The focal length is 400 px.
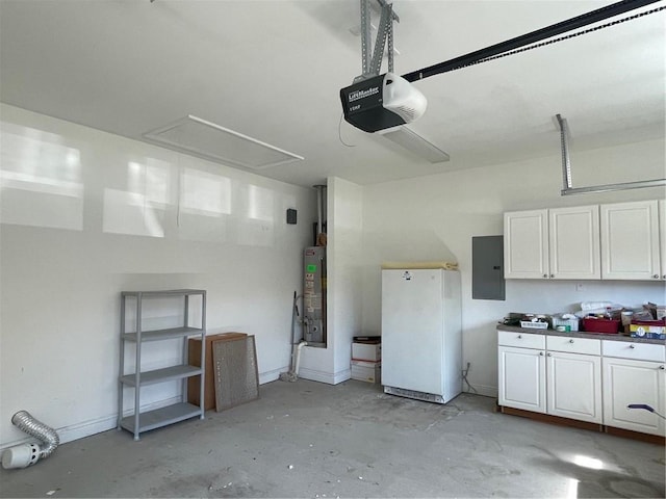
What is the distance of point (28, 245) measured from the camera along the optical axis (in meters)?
3.31

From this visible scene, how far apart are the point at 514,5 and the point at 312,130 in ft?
6.68

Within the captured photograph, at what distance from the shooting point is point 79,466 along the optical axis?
3035 millimetres

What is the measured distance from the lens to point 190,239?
4.53 meters

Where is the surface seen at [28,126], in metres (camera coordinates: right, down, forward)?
(-2.51, -1.02, 3.34)

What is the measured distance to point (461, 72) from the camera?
269 centimetres

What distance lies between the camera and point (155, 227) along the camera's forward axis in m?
4.19

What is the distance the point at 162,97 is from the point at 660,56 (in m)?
3.36

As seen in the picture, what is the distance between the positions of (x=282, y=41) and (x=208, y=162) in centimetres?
264

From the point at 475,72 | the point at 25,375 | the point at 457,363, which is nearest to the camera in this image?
the point at 475,72

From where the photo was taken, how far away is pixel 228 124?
3.60 metres

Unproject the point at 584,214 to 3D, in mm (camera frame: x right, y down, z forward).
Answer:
(2466, -342, 3967)

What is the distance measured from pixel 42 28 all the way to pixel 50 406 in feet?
9.47

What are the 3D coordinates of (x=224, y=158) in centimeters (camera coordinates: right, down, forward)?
(-124, -104, 460)

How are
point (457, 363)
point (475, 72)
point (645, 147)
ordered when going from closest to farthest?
1. point (475, 72)
2. point (645, 147)
3. point (457, 363)

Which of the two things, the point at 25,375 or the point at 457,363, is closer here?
the point at 25,375

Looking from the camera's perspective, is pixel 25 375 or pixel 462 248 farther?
pixel 462 248

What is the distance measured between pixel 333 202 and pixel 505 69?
123 inches

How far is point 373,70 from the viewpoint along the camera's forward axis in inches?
79.4

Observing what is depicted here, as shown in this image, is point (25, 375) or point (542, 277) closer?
point (25, 375)

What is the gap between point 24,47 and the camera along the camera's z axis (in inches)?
95.5

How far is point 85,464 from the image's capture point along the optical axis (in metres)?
3.07

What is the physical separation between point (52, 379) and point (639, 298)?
5449mm
